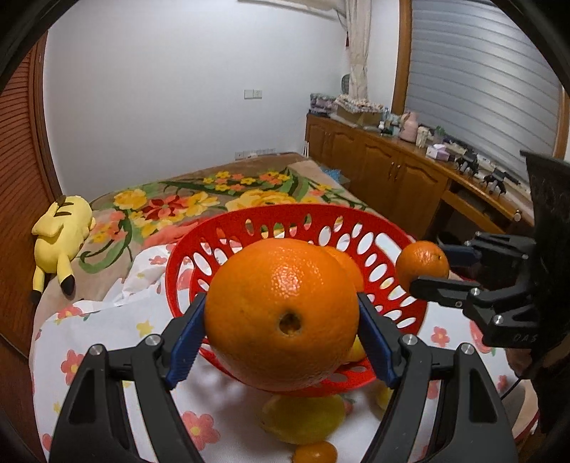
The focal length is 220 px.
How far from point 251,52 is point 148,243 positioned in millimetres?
1741

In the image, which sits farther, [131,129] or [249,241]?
[131,129]

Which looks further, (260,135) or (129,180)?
(260,135)

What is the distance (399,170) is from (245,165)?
1008 millimetres

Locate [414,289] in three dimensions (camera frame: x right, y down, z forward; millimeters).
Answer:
(90, 36, 127)

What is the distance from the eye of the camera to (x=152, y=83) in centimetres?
117.5

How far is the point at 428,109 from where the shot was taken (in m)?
1.256

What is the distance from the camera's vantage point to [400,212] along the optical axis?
4.453ft

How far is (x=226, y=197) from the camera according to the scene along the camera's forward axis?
3.321 ft

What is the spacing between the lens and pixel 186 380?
0.176 metres

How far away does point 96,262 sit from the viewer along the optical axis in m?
0.581

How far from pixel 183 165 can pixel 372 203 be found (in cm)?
164.8

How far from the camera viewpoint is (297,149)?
2208mm

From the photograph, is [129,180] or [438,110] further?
[129,180]

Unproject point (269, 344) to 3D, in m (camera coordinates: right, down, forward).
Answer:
(-0.005, 0.040, 0.075)

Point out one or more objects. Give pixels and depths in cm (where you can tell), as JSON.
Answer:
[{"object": "red basket", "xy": [249, 223], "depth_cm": 28.8}, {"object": "yellow plush toy", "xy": [62, 230]}]

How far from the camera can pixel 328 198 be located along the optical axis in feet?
3.453

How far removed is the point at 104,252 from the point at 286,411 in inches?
33.75
